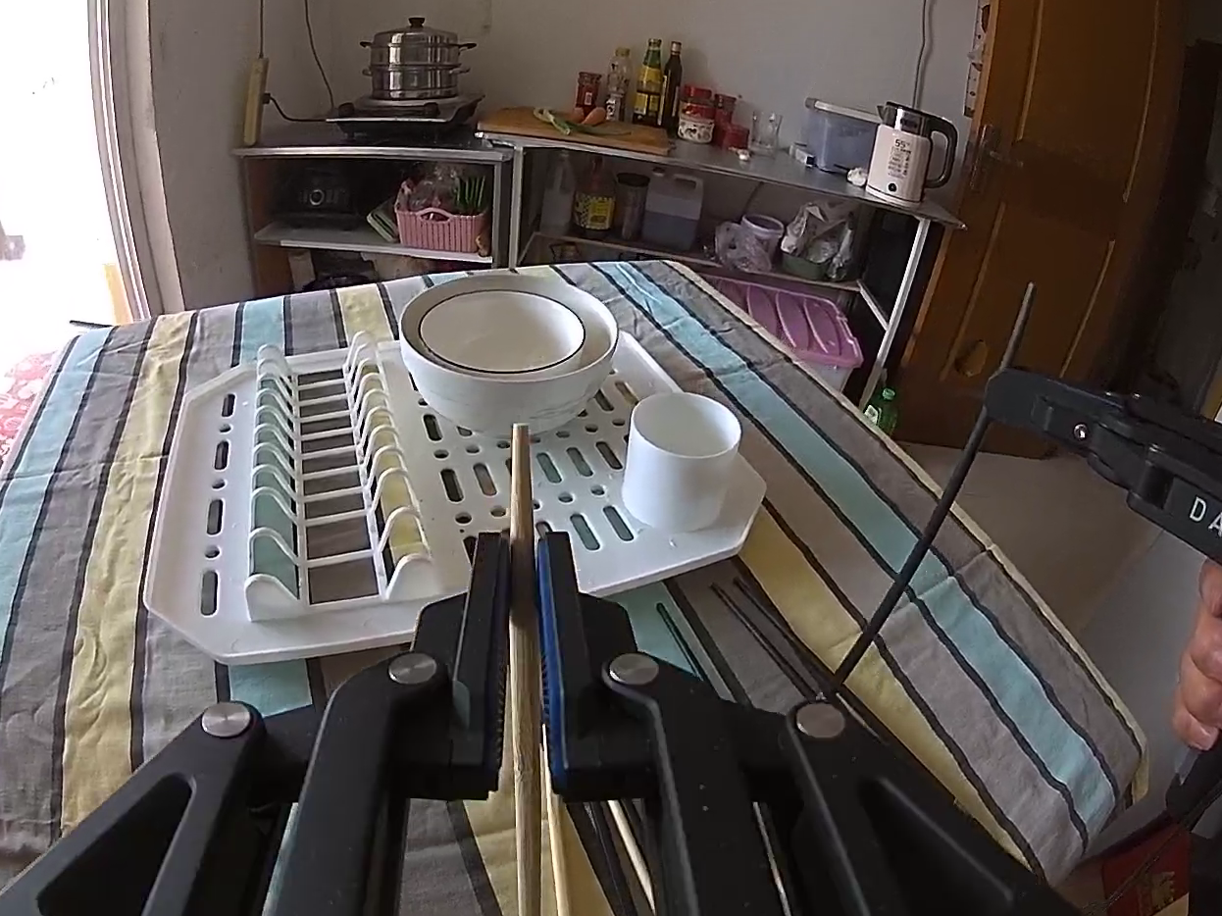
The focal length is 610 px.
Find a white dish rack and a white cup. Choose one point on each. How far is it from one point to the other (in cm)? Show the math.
White dish rack: at (221, 589), depth ≈ 29.8 cm
White cup: at (681, 459), depth ≈ 33.0 cm
Difference in the image plane ≈ 27.0 cm
Depth difference = 33.0 − 29.8 = 3.2 cm
Distance = √(difference in the image plane² + depth difference²) = √(27.0² + 3.2²) = 27.2 cm
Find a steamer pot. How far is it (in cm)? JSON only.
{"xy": [417, 65], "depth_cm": 133.9}
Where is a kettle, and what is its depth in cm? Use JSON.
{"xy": [905, 164], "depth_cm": 112.0}
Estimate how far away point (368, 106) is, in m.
1.34
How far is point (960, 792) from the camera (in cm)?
20.9
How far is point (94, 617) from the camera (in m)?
0.28
